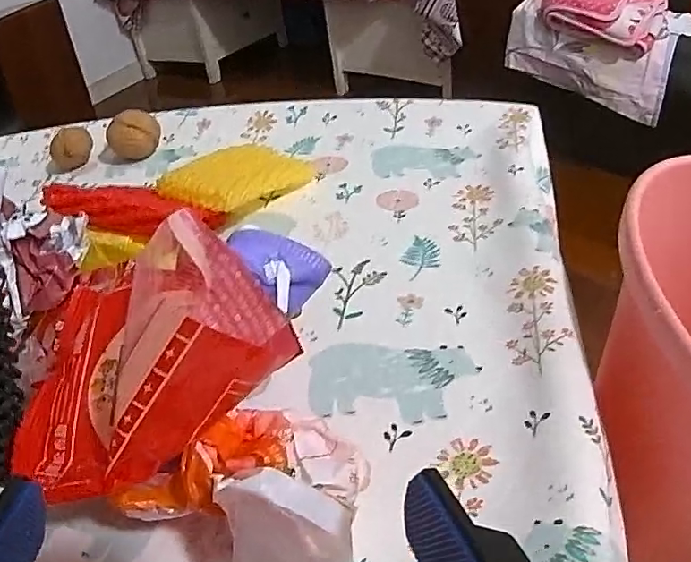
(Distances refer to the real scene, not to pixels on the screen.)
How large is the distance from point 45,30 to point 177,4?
892 millimetres

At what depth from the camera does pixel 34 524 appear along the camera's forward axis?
0.09m

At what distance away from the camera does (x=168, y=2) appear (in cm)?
171.5

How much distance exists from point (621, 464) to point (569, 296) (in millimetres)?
78

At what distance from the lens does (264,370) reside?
138mm

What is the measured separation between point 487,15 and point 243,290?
125.8 cm

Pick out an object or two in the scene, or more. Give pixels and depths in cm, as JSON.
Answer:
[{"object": "pale crumpled bag", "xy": [285, 529], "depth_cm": 12.5}]

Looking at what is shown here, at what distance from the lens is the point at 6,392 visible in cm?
17.1

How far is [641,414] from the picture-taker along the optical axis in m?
0.20

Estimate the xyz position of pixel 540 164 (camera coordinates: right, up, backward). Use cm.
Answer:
(12.8, 7.5, -33.6)

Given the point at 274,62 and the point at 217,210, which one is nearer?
the point at 217,210

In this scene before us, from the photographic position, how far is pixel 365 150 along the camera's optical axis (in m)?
0.35

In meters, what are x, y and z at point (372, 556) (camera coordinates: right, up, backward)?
(0.012, -0.084, -0.156)

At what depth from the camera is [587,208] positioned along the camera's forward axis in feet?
3.72

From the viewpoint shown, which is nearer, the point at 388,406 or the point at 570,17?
the point at 388,406

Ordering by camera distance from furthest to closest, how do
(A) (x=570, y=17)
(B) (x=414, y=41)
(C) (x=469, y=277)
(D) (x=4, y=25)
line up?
(B) (x=414, y=41)
(A) (x=570, y=17)
(D) (x=4, y=25)
(C) (x=469, y=277)

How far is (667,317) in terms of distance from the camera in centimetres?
17.3
